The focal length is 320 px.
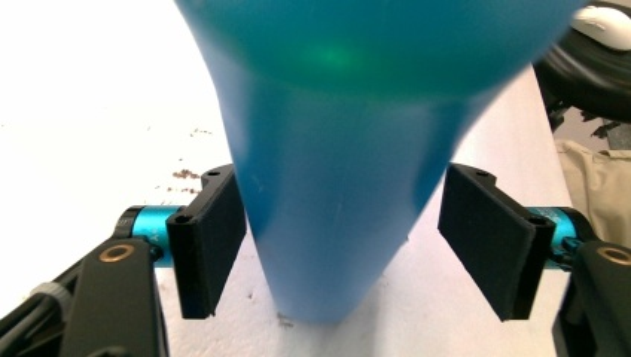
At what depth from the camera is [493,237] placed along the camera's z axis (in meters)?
0.082

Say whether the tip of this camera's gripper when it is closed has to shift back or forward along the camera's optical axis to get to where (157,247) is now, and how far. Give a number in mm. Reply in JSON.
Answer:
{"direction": "back", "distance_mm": 35}

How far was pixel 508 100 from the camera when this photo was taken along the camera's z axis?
241 millimetres

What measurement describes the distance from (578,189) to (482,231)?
0.315m

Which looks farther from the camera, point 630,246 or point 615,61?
point 615,61

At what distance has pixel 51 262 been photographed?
0.164m

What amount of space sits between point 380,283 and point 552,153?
0.155 m

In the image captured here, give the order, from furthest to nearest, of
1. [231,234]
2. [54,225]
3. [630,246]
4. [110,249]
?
1. [630,246]
2. [54,225]
3. [231,234]
4. [110,249]

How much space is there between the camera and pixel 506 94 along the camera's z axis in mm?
244

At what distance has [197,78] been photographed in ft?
0.780

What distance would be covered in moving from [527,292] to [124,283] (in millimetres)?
87

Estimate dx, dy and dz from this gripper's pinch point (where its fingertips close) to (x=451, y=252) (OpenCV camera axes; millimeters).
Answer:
(65, 34, 64)

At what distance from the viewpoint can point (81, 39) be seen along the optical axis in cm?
25.5

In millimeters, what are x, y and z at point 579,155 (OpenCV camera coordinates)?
(270, -23, 324)

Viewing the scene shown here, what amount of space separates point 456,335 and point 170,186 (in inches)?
6.81

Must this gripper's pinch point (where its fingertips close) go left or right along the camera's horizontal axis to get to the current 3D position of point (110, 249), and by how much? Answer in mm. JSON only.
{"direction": "left", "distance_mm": 53}

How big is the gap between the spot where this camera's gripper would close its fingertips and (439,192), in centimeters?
10.6

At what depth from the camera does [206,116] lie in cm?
21.8

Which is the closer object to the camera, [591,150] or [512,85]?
[512,85]

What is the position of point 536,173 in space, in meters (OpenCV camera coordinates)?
(0.144, -0.003, 0.207)

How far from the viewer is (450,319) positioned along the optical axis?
0.520 feet

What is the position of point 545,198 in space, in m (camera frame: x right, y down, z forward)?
(0.144, 0.013, 0.198)

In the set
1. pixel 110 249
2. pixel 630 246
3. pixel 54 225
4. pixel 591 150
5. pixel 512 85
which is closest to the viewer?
pixel 110 249

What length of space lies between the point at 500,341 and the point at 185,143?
0.207 m

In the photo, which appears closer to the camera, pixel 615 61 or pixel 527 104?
pixel 527 104

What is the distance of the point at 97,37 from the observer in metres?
0.257
